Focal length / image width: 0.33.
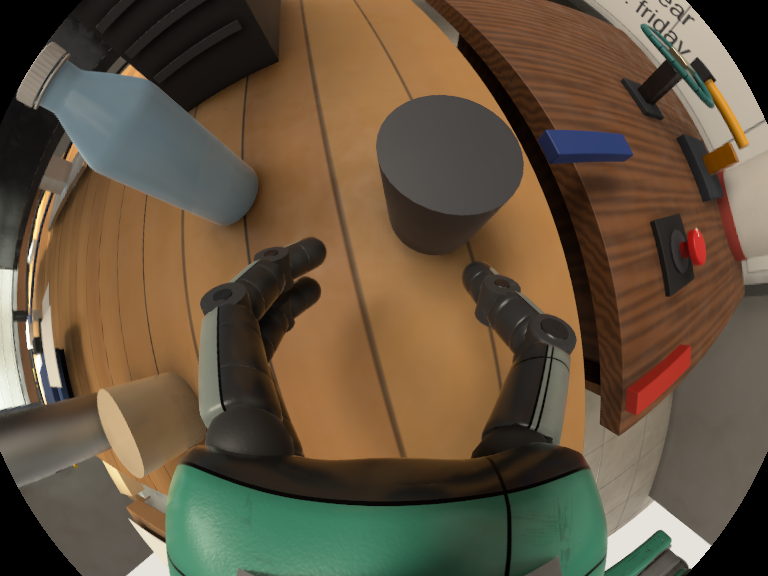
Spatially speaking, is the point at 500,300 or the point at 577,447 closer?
the point at 500,300

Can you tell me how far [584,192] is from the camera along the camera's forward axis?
21.9cm

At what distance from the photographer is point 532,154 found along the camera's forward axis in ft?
1.282

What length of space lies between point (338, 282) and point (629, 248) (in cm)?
34.7

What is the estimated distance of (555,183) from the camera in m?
0.357

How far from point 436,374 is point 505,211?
0.142 metres

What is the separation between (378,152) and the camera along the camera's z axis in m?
0.101

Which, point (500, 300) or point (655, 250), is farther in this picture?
point (655, 250)

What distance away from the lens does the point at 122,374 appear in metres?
0.212

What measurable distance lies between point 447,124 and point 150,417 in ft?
0.991

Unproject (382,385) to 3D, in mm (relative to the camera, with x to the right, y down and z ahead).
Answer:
(-1, 75, 184)

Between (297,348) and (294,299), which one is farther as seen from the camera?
(297,348)

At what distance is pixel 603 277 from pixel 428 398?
257 mm

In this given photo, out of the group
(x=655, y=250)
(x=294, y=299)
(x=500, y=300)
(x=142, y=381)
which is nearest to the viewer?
(x=500, y=300)

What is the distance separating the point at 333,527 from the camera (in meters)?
0.019

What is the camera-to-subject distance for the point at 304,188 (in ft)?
0.650

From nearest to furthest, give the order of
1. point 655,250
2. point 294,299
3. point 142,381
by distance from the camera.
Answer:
point 294,299 < point 142,381 < point 655,250

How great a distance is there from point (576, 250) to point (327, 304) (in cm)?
42.9

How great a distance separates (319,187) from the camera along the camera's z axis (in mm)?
197

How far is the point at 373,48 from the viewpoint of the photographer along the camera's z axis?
0.205 m

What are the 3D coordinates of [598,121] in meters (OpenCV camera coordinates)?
(0.320, -0.248, 0.216)

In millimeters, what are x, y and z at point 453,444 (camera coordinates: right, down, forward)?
(58, 130, 176)

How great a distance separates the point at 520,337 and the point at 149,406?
0.278 metres
